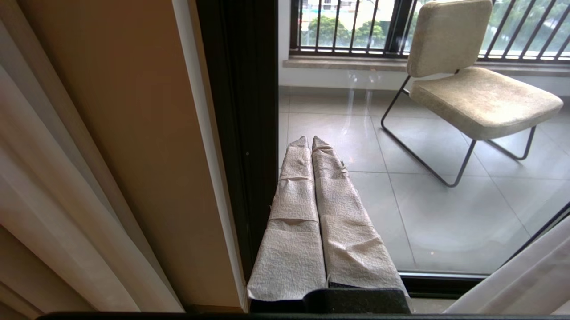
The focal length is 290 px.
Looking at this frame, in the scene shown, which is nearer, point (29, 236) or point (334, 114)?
point (29, 236)

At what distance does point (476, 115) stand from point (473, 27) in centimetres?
60.0

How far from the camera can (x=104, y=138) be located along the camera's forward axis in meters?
0.501

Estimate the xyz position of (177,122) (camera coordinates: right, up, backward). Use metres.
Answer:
(-0.178, 0.081, -0.477)

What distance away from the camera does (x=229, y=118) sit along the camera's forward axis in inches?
22.43

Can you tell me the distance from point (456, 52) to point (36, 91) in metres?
1.937

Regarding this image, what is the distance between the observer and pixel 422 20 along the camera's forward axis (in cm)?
148.0

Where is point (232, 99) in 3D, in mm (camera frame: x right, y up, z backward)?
(-100, 136, -553)

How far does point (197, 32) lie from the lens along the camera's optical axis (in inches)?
17.74

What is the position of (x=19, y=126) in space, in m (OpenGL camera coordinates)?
(-0.328, 0.058, -0.358)

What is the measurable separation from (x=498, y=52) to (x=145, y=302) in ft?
8.364

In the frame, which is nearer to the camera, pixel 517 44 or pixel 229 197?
pixel 229 197

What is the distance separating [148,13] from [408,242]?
1.350 metres

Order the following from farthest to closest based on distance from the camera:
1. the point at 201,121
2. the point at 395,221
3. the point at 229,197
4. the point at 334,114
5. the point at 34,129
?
the point at 334,114
the point at 395,221
the point at 229,197
the point at 201,121
the point at 34,129

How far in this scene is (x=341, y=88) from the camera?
2.126 metres

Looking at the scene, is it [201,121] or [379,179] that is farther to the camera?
[379,179]

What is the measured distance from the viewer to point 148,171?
55.4cm

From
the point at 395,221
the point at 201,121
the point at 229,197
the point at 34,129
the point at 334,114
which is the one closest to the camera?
the point at 34,129

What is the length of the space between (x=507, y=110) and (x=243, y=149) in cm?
145.5

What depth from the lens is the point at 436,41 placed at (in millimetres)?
1561

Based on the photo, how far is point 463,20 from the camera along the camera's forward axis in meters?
1.557

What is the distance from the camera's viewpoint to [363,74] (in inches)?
80.73

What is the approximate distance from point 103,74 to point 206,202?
0.996 ft
